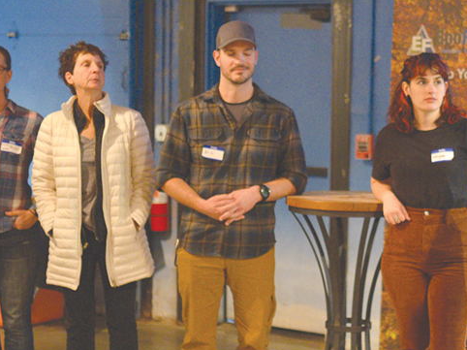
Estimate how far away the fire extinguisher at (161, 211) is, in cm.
630.5
